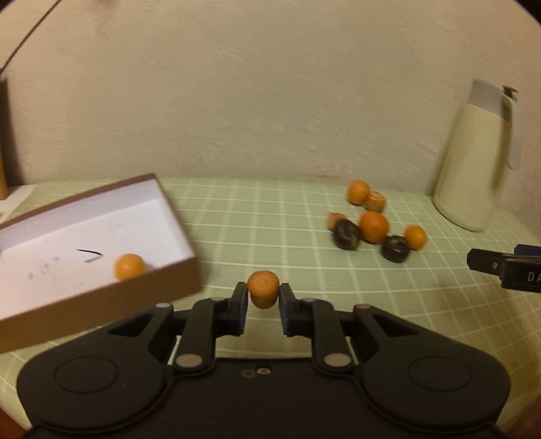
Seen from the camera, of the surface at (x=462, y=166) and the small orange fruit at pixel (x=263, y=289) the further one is the surface at (x=462, y=166).
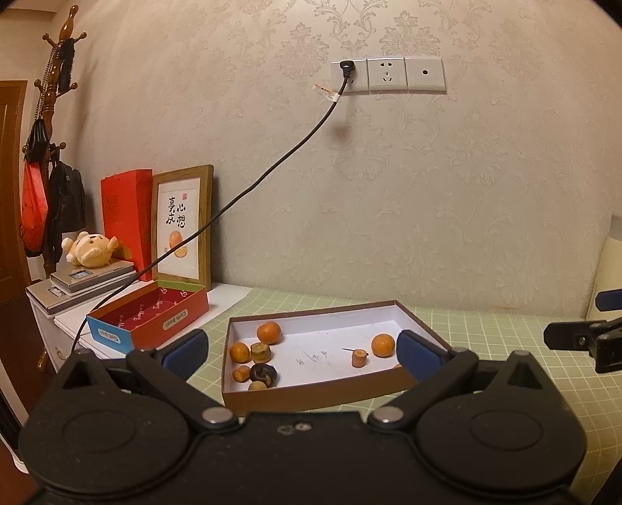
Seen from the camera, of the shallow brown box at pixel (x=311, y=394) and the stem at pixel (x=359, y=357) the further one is the stem.
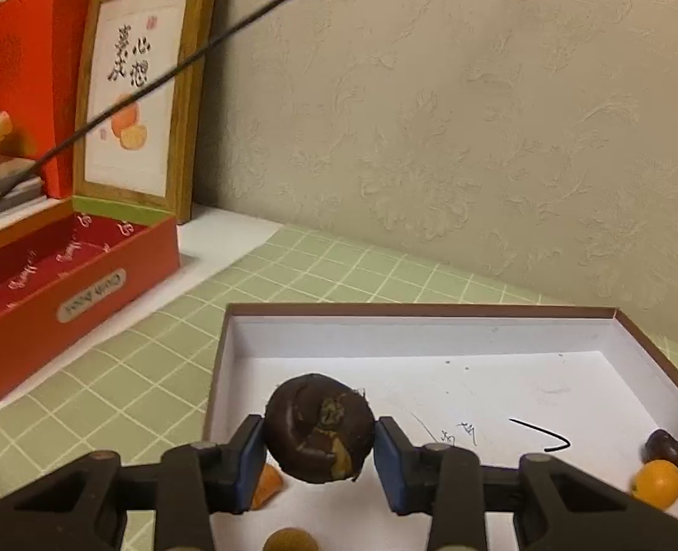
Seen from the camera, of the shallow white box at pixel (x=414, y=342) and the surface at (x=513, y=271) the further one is the surface at (x=513, y=271).
